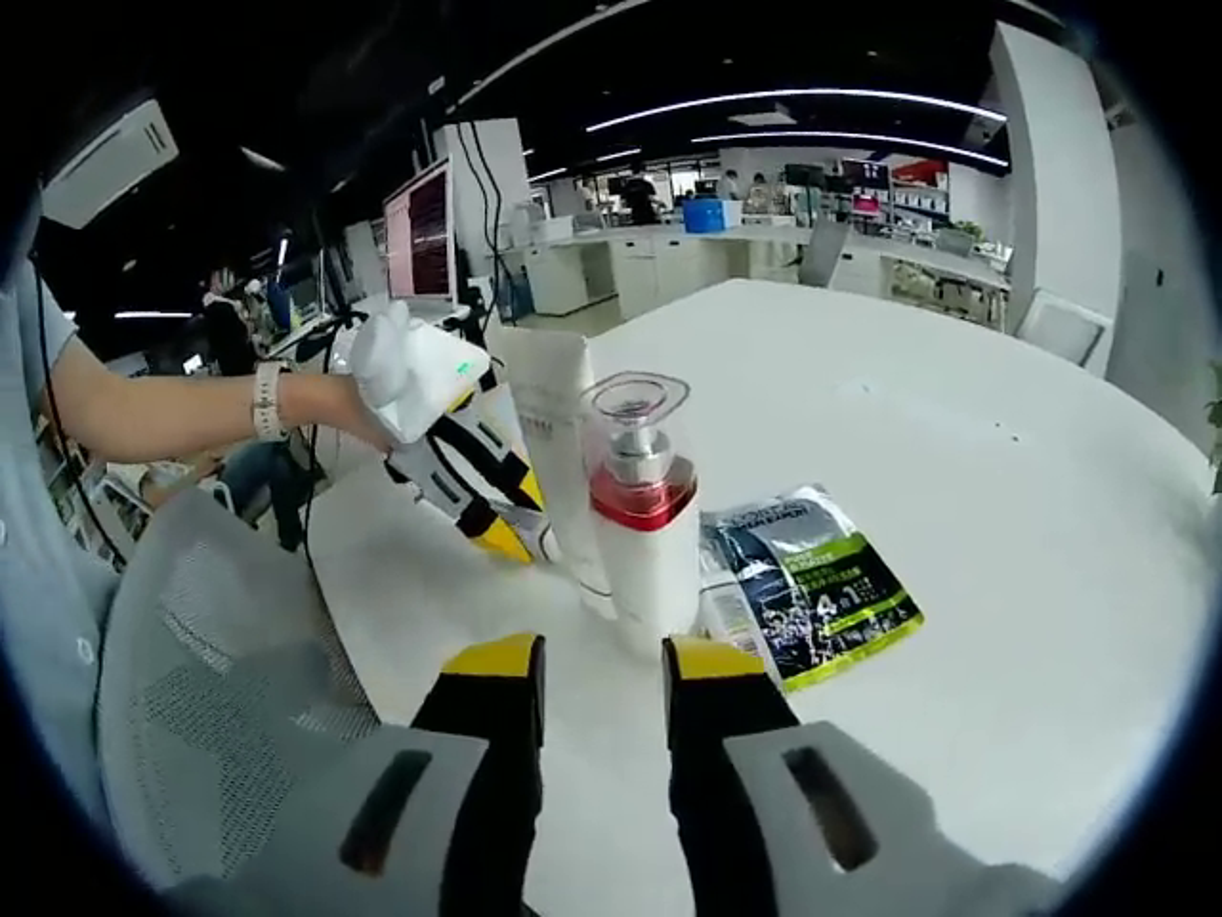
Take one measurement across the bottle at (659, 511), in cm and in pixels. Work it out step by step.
Physical size ≈ 4.1 cm
Endpoints: (595, 517), (695, 509)
Apparent size = √((695 - 595)² + (517 - 509)²) = 100 px
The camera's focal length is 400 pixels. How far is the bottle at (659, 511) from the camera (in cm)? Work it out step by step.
Depth = focal length × physical size / apparent size = 400 × 4.1 / 100 = 16.4 cm
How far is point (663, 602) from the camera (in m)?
0.181
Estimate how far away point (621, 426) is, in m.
0.141
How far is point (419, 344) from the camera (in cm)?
20.3
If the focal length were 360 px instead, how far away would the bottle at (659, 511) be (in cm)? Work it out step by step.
Depth = focal length × physical size / apparent size = 360 × 4.1 / 100 = 14.8 cm
